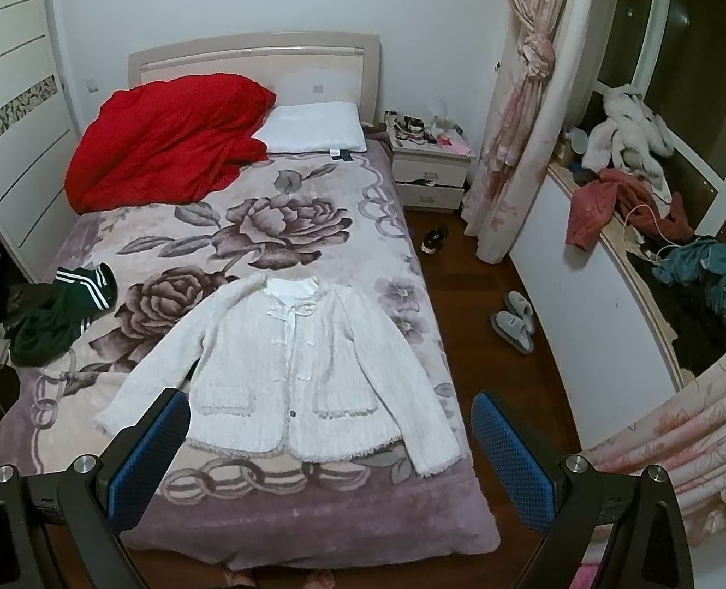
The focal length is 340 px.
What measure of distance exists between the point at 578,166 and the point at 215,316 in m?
2.048

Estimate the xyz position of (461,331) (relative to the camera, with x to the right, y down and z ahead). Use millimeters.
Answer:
(574, 215, 1879)

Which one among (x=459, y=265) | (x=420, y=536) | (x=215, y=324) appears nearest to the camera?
(x=420, y=536)

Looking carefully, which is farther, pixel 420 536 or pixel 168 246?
pixel 168 246

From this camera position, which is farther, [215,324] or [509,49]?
[509,49]

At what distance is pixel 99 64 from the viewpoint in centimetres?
127.8

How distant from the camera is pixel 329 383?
79.5 cm

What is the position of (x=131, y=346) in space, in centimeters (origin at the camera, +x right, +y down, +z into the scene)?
(-65.4, 15.0, 77.6)

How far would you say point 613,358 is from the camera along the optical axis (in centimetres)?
133.5

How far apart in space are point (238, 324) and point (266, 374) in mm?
167

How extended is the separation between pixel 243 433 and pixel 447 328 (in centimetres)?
142.9

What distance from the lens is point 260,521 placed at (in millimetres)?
566

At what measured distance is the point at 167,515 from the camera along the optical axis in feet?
1.726

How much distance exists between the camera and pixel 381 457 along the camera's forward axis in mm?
698

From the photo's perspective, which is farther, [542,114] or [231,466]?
[542,114]

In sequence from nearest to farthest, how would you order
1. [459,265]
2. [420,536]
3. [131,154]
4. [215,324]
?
[420,536], [215,324], [131,154], [459,265]

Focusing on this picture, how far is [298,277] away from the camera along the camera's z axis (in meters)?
1.006

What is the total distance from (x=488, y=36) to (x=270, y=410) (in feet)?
7.368

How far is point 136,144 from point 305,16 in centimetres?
115.6

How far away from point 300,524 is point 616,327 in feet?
5.370

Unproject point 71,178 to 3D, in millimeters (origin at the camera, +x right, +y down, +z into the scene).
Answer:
(-1387, -571, 1077)

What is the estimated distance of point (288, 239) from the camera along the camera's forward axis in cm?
111.4

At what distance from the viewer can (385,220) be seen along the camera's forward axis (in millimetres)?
1236
